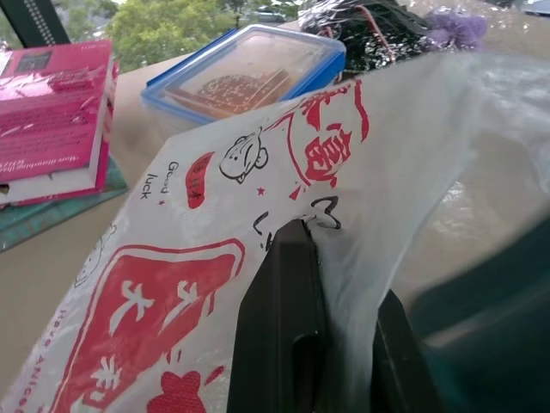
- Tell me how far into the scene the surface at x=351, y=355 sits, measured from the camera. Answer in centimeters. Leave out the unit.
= 6.1
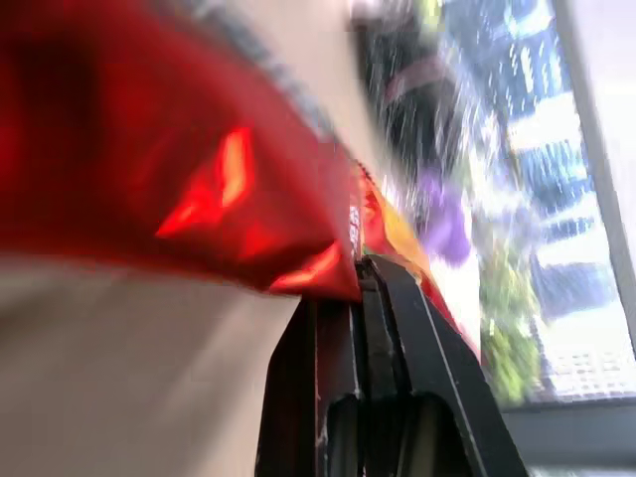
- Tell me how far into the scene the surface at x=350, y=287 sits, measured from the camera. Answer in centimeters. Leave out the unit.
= 6.7
